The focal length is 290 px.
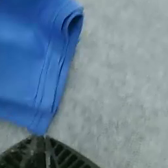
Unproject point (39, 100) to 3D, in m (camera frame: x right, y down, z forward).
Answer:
(-0.045, 0.017, 0.295)

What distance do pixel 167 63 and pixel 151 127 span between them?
100 millimetres

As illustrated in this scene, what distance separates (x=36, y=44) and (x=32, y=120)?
0.272 feet

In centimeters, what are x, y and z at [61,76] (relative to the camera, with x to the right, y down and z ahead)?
(-2.4, -0.8, 31.4)

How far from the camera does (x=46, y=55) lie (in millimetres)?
317

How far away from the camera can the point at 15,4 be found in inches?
11.99

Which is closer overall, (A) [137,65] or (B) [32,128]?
(B) [32,128]

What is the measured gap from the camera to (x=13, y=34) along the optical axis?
306 mm

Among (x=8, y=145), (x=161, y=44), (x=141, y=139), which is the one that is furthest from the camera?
(x=161, y=44)

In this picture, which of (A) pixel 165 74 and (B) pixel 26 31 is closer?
(B) pixel 26 31

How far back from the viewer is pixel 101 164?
30.2 centimetres

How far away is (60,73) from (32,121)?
62 millimetres

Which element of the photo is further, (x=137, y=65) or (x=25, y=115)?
(x=137, y=65)

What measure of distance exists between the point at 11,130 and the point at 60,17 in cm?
12.7

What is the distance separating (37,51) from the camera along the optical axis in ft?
1.028

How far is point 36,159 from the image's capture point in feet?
0.399

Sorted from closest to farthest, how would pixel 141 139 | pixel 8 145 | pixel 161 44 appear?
pixel 8 145, pixel 141 139, pixel 161 44

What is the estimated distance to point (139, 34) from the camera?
0.406 m

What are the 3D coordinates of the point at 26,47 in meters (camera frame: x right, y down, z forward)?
(-0.061, -0.038, 0.309)

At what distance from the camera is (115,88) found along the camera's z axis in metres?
0.352

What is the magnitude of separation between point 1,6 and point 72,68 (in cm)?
10.0

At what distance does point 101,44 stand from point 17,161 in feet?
0.901

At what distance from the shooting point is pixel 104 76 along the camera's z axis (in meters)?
0.352
